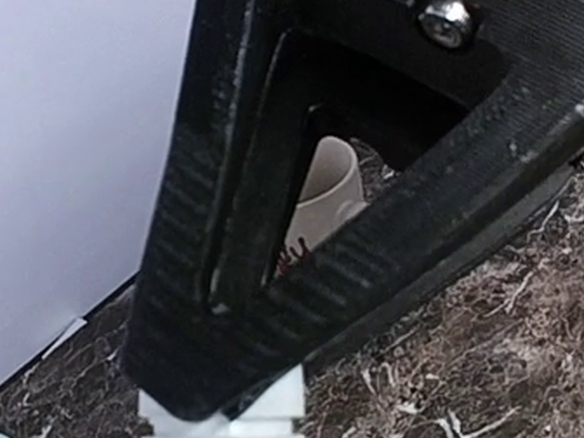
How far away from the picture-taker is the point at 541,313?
0.434m

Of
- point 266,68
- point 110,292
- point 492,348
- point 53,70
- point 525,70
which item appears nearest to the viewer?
point 525,70

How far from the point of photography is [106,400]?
1.581 feet

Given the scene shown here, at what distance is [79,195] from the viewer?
1.876 ft

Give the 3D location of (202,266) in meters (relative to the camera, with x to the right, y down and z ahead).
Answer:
(-0.012, 0.006, 0.078)

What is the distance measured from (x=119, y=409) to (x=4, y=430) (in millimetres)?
119

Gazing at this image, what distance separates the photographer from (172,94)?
62.6 centimetres

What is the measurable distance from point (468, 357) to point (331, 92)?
359 millimetres

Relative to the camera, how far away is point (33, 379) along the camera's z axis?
1.710 feet

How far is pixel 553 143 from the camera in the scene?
6.6 cm

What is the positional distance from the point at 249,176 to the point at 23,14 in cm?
49.8

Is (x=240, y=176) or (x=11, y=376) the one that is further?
(x=11, y=376)

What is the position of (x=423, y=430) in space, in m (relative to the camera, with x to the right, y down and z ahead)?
(0.092, 0.144, 0.387)

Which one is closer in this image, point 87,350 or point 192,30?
point 192,30

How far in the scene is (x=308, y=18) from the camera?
0.087 m

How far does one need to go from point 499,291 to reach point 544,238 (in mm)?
73

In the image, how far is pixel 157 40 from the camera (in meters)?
0.595

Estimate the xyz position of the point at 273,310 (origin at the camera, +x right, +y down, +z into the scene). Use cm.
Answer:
(-0.2, 1.1, 7.5)

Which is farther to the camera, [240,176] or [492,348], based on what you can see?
[492,348]

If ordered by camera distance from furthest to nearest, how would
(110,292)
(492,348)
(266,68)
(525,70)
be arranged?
(110,292)
(492,348)
(266,68)
(525,70)

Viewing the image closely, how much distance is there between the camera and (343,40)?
0.287 ft
